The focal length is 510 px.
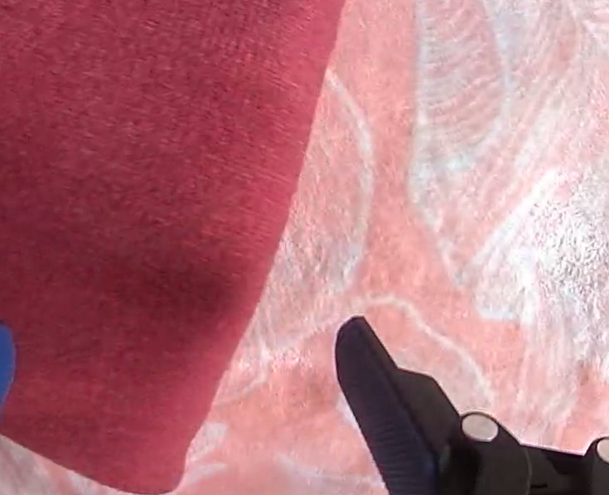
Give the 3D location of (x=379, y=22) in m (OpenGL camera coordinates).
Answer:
(0.033, 0.087, -0.188)

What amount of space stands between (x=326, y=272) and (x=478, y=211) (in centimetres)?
6.1

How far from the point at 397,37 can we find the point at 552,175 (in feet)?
0.26

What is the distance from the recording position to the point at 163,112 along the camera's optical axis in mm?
145

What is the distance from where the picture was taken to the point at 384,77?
0.613 ft

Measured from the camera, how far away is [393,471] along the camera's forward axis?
0.301 ft

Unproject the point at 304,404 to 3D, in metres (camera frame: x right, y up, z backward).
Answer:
(0.002, -0.059, -0.187)

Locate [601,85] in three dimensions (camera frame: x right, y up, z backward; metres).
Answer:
(0.123, 0.058, -0.172)

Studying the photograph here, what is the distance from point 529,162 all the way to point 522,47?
0.148 feet

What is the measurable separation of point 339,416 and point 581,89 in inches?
6.08

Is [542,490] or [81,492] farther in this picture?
[81,492]

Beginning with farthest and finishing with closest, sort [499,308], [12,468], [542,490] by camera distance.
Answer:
[12,468] → [499,308] → [542,490]

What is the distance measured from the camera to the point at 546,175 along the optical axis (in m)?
0.17

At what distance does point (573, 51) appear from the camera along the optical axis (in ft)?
0.57

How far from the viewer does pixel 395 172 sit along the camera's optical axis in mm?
185

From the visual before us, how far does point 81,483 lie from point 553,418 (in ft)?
0.66

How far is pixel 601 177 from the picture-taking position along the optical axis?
0.17 metres

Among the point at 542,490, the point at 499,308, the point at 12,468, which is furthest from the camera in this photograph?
the point at 12,468

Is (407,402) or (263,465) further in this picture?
(263,465)

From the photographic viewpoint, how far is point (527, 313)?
175mm

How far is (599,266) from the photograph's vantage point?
17.1 centimetres

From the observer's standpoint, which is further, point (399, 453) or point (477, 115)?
point (477, 115)

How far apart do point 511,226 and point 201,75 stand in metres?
0.12
